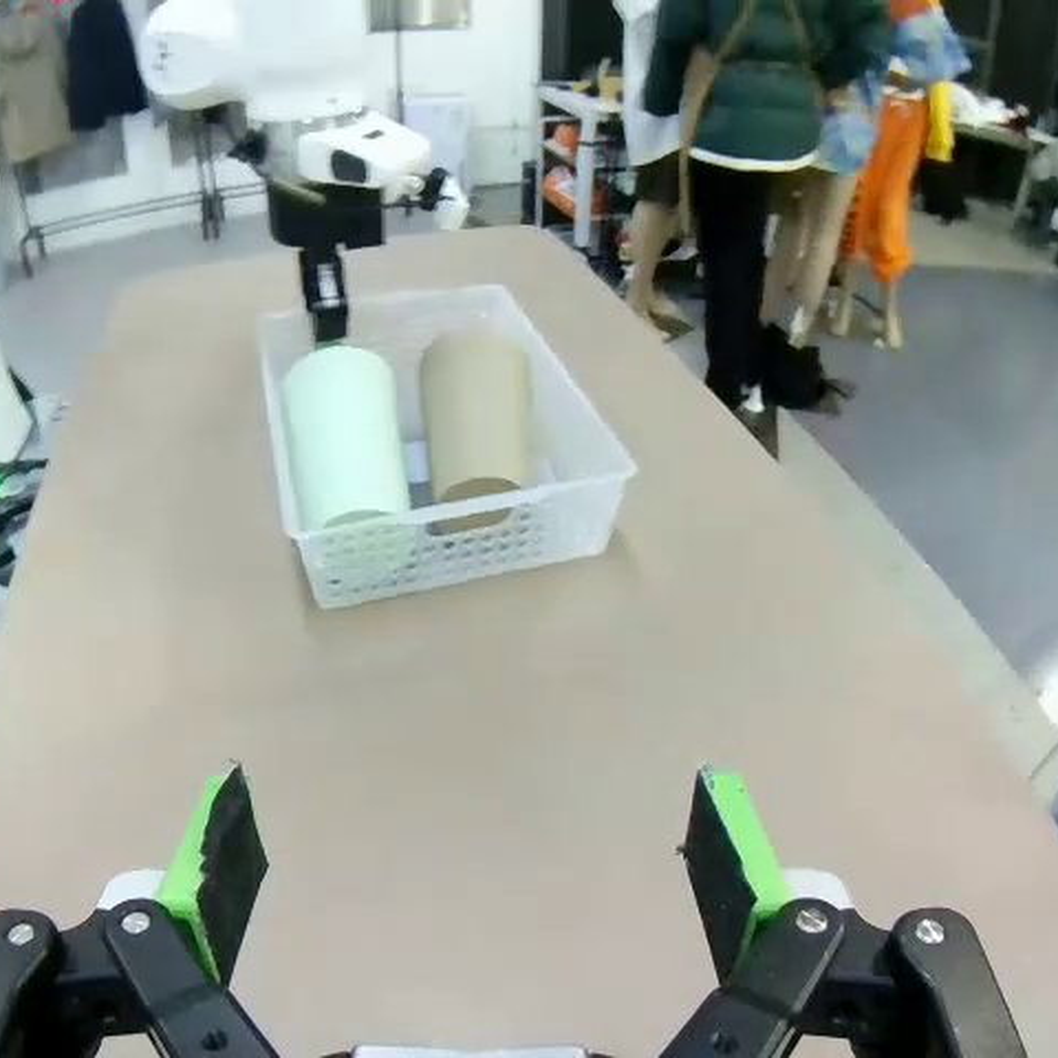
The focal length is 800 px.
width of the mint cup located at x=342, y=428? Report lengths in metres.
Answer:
approximately 0.075 m
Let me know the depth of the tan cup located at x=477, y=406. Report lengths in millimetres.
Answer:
approximately 515 mm
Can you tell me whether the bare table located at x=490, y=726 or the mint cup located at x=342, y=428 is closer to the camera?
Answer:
the bare table
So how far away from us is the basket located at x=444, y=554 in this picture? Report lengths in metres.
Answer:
approximately 0.485 m
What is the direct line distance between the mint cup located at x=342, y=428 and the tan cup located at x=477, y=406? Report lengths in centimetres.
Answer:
approximately 8.8 cm
